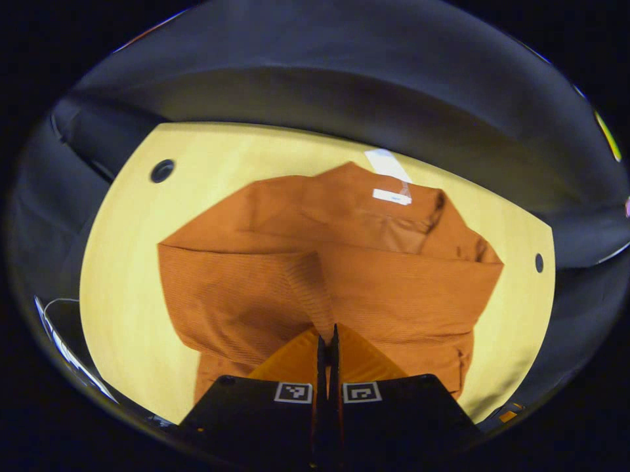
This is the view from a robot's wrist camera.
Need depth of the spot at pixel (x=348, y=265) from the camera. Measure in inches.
Somewhere near 7.7 in.
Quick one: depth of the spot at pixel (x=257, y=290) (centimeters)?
Looks like 18.3 cm.
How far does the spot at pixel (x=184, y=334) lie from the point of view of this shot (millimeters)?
The camera is 169 mm from the spot at pixel (x=184, y=334).
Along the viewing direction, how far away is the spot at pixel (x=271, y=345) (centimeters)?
16.3 cm.
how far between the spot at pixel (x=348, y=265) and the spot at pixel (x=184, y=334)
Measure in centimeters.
About 19.6 cm.
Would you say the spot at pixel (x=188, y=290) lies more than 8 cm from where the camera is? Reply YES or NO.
YES.
